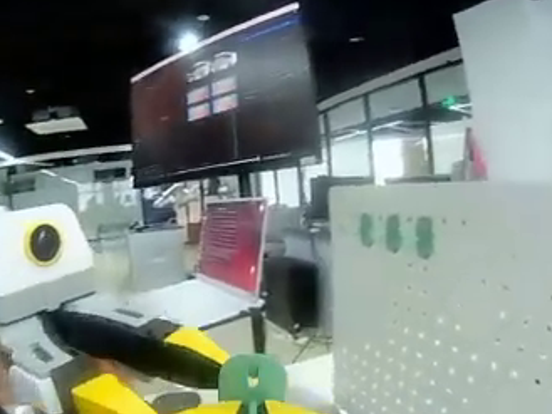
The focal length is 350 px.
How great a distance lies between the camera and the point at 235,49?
75.7cm

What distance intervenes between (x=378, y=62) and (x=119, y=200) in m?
4.043

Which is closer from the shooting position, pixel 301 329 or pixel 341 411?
pixel 341 411

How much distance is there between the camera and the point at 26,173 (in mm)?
4633

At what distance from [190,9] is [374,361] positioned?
2.828 meters

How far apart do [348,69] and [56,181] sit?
14.976 feet

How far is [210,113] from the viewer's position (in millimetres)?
810

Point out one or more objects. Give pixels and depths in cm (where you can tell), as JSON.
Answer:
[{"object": "laptop", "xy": [234, 243], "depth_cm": 90.4}, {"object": "hook assembly", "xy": [254, 386], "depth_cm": 11.9}, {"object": "plate", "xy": [544, 361]}, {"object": "hooks", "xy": [393, 232], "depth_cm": 39.6}, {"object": "hanging screen", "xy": [217, 93], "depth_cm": 79.3}]

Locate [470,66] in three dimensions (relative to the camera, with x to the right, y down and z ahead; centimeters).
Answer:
(162.0, -118.2, 245.2)

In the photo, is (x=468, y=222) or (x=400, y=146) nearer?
(x=468, y=222)

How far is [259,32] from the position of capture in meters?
0.716

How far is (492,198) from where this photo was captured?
0.269 meters

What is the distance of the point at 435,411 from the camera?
0.324m

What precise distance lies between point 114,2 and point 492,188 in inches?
108.66

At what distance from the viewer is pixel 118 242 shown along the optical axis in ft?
16.204

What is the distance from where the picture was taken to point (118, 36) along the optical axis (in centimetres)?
262.9

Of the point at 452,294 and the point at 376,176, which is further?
the point at 376,176

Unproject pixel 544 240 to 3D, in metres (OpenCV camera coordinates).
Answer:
(0.214, 0.021, 0.222)
